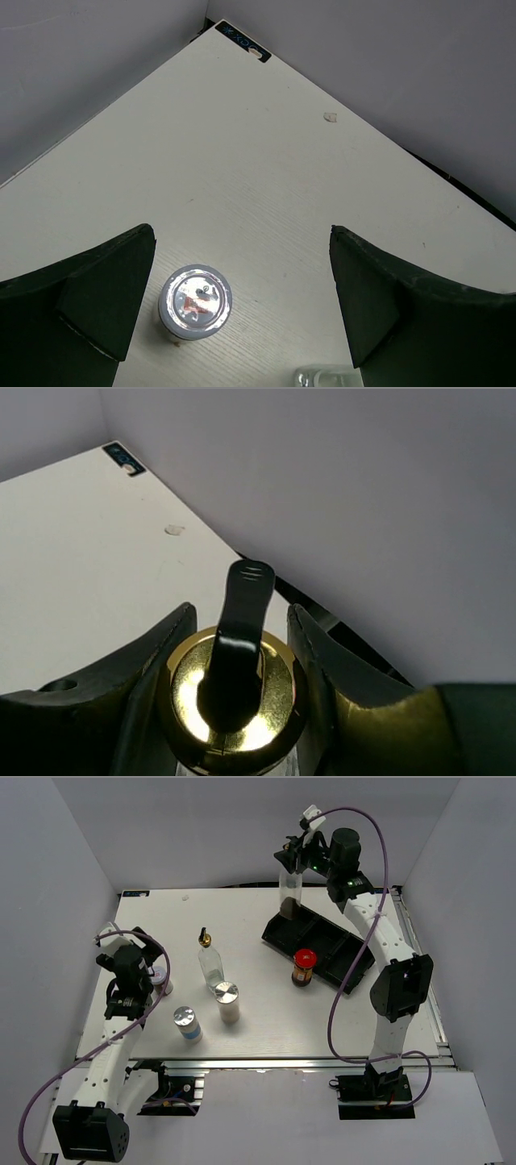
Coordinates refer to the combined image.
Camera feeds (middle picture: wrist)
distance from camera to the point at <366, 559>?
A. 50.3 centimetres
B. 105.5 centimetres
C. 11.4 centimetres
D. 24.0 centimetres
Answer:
A.
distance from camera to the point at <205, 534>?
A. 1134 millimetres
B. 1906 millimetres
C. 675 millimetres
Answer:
C.
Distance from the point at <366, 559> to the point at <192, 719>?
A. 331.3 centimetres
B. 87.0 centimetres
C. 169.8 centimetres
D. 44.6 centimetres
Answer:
D.
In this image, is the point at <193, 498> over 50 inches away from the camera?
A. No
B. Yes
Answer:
A.
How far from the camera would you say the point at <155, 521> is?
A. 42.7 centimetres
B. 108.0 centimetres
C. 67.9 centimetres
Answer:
C.
